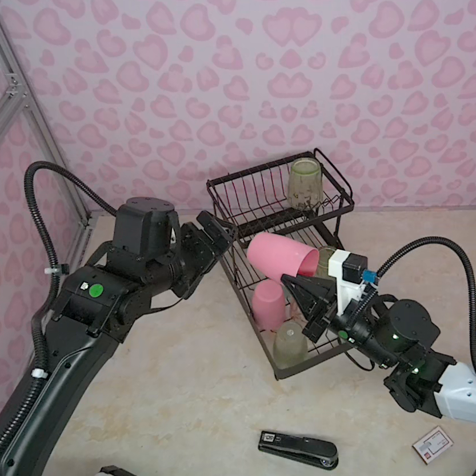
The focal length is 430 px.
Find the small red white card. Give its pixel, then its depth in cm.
(435, 442), 82.2 cm
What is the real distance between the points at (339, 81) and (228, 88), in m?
0.254
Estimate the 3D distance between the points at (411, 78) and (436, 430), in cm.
75.5
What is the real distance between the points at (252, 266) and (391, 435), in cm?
44.8
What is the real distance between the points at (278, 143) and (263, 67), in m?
0.200
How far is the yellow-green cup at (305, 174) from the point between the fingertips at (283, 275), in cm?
31.7
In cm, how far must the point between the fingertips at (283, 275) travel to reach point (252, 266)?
7.5
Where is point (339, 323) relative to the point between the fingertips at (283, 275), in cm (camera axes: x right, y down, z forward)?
7.9, 6.6, -5.0
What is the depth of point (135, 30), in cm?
88.6
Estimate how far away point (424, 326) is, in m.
0.554
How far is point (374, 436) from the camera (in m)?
0.842
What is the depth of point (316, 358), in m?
0.893
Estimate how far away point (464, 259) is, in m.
0.591
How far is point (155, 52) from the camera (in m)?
0.919
